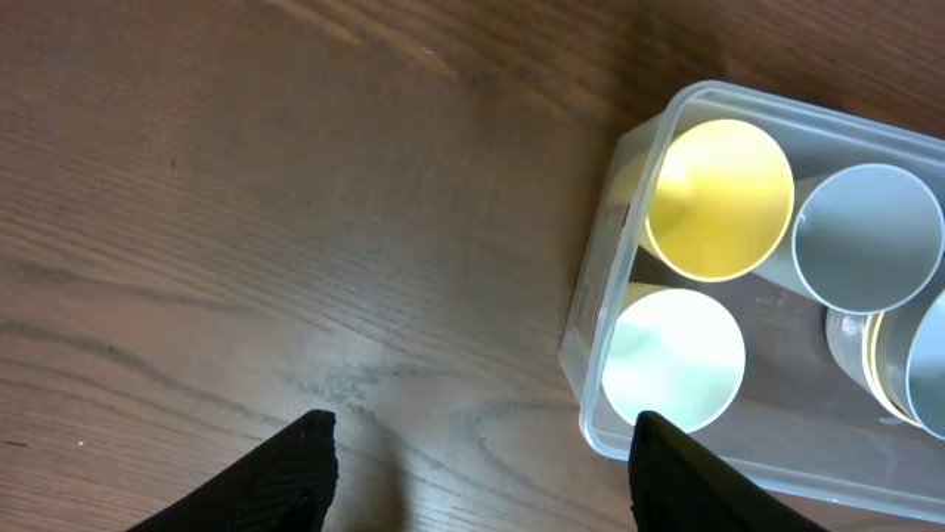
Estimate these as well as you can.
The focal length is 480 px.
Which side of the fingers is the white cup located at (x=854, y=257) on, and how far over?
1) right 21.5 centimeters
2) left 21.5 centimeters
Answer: 1)
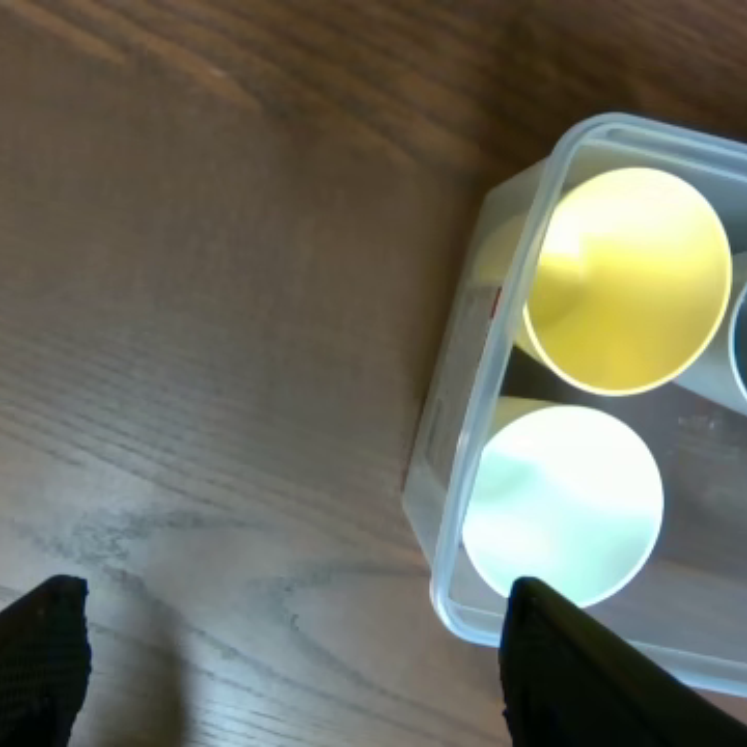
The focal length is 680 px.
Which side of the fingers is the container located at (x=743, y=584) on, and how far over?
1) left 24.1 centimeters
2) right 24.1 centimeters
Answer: 2)
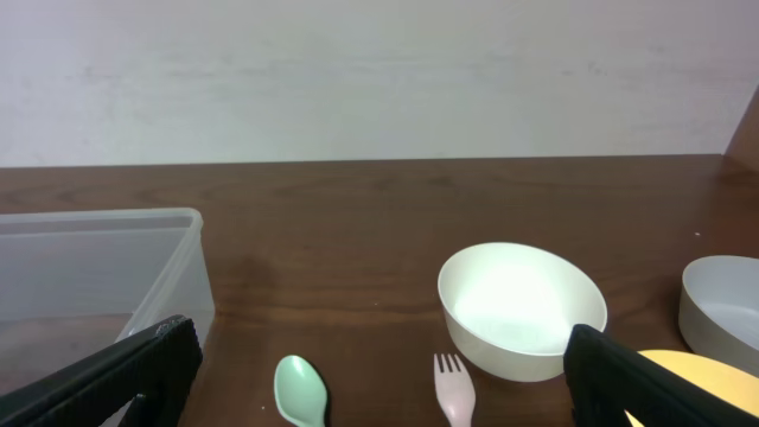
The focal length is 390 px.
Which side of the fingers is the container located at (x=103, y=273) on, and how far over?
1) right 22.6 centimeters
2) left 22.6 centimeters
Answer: 2)
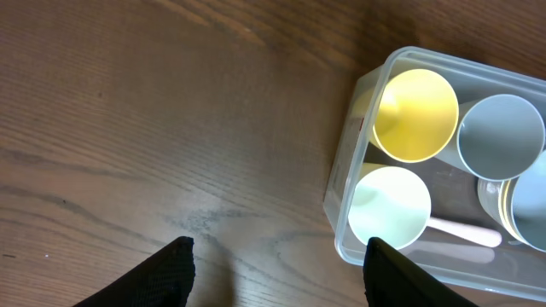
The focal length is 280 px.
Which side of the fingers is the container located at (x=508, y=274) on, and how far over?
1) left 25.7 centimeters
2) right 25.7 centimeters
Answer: 2)
